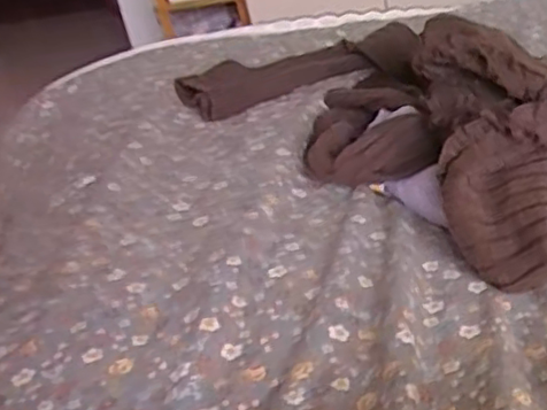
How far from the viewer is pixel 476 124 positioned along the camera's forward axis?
1.549 ft

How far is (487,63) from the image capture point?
521 mm

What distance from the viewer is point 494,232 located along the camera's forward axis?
0.44 metres

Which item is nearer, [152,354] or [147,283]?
[152,354]

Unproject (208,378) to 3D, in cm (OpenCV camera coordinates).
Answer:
(-3.4, 9.8, 41.8)

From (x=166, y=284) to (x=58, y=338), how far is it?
72 millimetres

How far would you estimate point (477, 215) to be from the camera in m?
0.45

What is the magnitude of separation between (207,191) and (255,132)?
0.389 feet

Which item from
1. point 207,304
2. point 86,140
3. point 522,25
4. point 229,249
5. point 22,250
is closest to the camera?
point 207,304

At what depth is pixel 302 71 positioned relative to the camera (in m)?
0.84

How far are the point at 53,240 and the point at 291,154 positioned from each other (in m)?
0.20

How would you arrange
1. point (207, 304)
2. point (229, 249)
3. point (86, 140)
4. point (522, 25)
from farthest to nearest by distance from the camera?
point (522, 25) → point (86, 140) → point (229, 249) → point (207, 304)

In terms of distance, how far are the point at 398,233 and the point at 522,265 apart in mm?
118

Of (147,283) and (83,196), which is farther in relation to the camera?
(83,196)

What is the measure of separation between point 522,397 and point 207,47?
29.05 inches

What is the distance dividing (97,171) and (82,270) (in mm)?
173

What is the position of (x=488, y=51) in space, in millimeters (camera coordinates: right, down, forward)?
(170, -123, 536)

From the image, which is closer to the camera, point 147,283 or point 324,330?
point 324,330

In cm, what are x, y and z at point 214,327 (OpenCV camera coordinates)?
(-3.3, 7.4, 44.4)

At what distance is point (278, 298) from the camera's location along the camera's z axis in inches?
18.63

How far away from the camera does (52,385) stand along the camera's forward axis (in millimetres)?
447

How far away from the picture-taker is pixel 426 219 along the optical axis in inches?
21.52

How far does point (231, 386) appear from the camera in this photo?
412 mm
